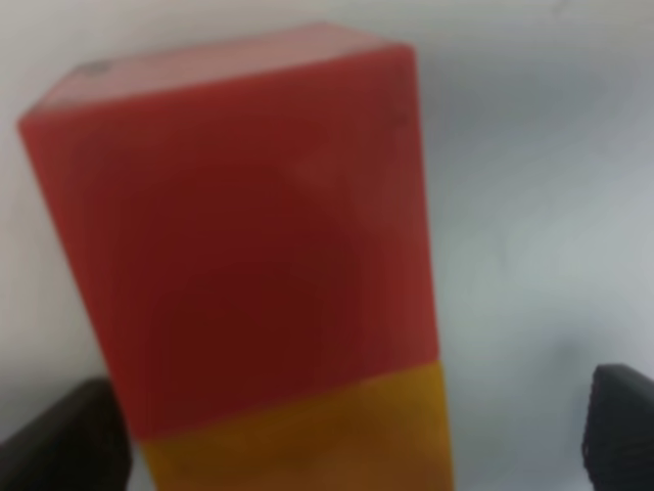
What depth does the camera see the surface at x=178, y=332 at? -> Depth: 8.6 centimetres.
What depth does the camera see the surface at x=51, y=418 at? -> Depth: 9.8 centimetres.
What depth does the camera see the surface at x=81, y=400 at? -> Depth: 10.5 centimetres.
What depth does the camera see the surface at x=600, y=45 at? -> Depth: 11.2 centimetres.
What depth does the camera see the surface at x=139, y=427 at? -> Depth: 9.2 centimetres.
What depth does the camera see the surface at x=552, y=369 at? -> Depth: 14.1 centimetres.
